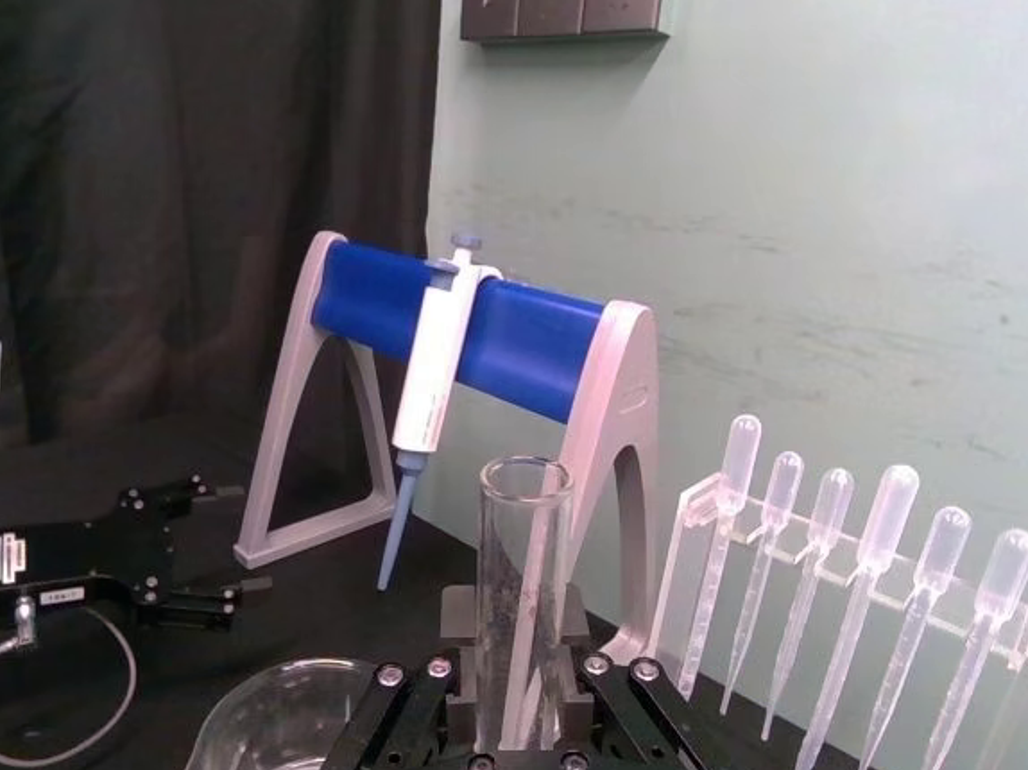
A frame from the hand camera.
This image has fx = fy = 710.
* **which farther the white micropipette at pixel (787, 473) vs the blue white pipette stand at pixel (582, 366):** The blue white pipette stand
